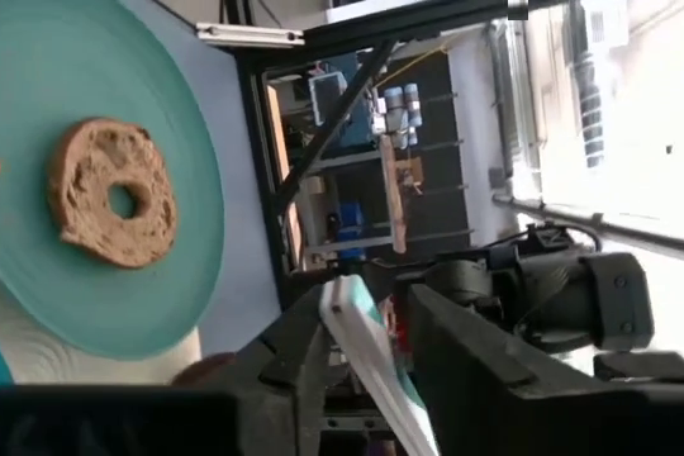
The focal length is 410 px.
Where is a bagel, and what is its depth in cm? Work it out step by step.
Pixel: (107, 156)
Opposite edges: (88, 119), (131, 268)
Apparent span = √((131 − 88)² + (268 − 119)²) = 155 px
Physical span ≈ 9.9 cm
Distance from the camera = focal length × physical span / apparent span = 410 × 9.9 / 155 = 26.2 cm
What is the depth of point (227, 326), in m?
0.455
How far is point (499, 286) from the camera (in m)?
0.250
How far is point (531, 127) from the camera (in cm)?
409.0
